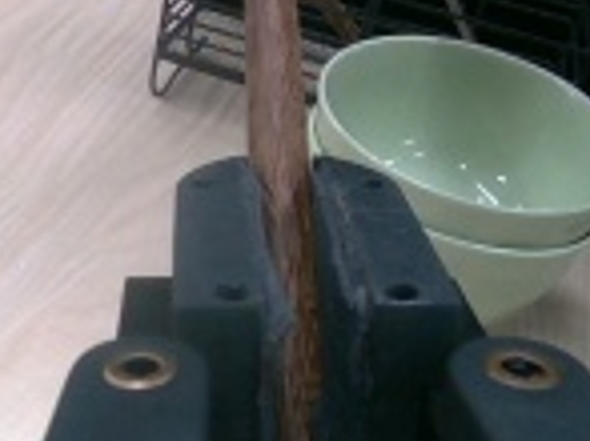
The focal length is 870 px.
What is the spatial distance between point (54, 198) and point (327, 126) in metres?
0.130

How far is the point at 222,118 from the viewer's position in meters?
0.465

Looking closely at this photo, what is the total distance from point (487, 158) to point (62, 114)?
207 millimetres

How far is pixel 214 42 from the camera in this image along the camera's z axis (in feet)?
1.704

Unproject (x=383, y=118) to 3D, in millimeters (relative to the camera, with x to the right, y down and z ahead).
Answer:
(37, -45, 388)

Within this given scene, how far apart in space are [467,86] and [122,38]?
22.3 cm

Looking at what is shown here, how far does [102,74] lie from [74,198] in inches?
4.69

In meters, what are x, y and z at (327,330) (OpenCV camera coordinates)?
(0.003, 0.010, 0.085)

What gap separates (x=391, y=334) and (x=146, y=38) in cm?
47.2

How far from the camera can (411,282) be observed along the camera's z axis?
0.079m

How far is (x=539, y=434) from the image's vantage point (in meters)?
0.066

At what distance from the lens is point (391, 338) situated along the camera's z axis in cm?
7.6

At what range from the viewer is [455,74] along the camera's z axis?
39.1 cm

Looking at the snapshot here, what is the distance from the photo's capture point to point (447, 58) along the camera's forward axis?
38.9cm

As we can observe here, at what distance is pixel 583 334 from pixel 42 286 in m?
0.232

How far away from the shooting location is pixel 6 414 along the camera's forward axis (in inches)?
10.96

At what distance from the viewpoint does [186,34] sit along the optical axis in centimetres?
50.2

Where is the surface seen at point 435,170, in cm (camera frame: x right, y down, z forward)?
(6.1, -2.3, 39.8)
